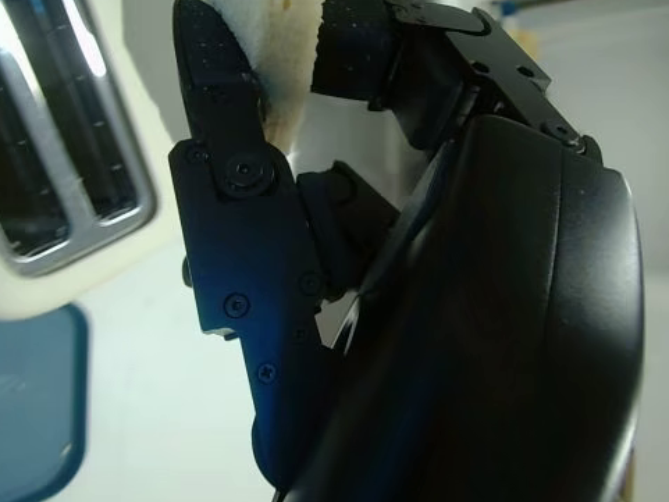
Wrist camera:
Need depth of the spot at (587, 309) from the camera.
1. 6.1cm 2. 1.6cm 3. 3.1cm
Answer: 1
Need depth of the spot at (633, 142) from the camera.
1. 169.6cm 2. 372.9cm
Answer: 2
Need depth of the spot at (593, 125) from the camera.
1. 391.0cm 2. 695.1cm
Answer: 1
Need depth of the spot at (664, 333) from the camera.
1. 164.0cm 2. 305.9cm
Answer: 2
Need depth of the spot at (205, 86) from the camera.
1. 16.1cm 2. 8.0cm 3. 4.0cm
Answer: 2
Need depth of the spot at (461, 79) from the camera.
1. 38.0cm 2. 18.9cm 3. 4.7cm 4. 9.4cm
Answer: 4
